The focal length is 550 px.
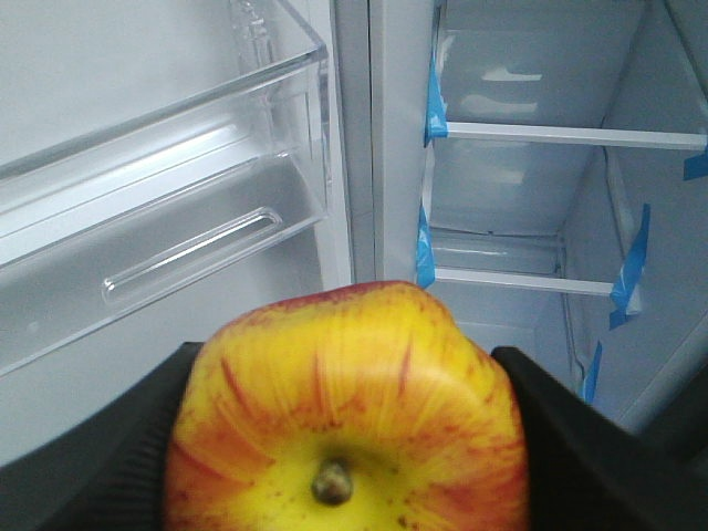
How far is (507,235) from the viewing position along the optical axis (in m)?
1.21

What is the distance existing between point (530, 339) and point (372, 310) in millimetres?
1244

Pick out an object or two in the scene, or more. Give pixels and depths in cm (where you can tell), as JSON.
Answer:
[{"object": "apple", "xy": [354, 354], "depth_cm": 8.4}, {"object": "shelves", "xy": [575, 135], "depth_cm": 57.7}, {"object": "clear door bin", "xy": [167, 221]}]

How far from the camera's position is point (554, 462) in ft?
0.27

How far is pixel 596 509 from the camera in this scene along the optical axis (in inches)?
2.74

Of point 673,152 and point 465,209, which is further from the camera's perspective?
point 465,209

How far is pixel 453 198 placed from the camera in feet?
3.81

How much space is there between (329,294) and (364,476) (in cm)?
3.4

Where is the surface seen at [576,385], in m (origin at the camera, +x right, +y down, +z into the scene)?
(0.390, 0.244, 0.963)

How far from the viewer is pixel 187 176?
28.5 centimetres

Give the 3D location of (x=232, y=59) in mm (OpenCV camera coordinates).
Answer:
(-60, -93, 273)

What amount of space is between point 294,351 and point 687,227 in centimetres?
67.9

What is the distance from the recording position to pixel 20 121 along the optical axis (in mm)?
240

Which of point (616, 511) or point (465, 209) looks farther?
point (465, 209)

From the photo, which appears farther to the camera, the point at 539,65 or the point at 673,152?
the point at 539,65

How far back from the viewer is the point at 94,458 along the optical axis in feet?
0.24

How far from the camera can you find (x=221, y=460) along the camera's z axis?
0.272 feet

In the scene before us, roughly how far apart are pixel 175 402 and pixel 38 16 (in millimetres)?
193
